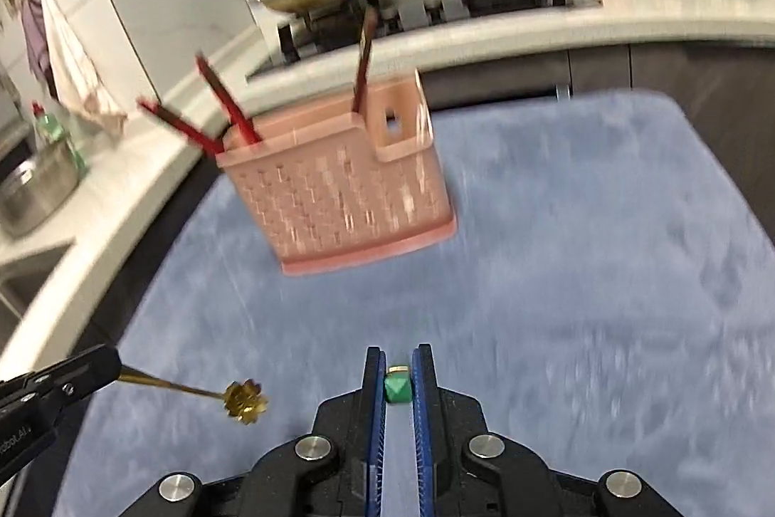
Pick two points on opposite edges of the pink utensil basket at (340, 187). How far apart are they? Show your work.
Physical span ≈ 16.6 cm
Edge pixels: (312, 99), (358, 263)
Span in pixels = √((358 − 312)² + (263 − 99)²) = 170 px
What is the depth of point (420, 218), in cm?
41.4
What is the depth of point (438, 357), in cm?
33.3
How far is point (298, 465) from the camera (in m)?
0.072
